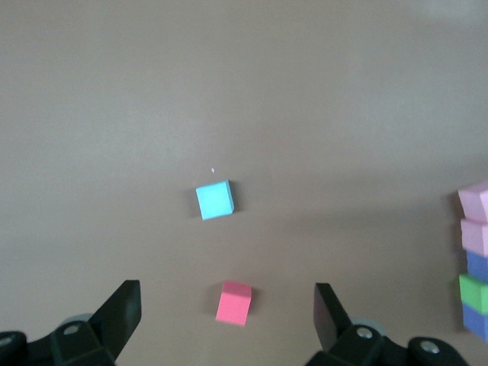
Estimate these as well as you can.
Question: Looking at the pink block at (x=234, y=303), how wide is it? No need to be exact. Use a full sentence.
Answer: Side to side, the width of the pink block at (x=234, y=303) is about 2 in.

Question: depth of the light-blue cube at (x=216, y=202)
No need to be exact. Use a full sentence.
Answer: The distance from the camera to the light-blue cube at (x=216, y=202) is 22 in.

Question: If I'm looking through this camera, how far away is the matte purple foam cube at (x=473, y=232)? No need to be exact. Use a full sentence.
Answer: The matte purple foam cube at (x=473, y=232) appears at a camera distance of 24 in.

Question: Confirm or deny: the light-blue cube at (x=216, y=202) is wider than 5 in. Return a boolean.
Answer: false

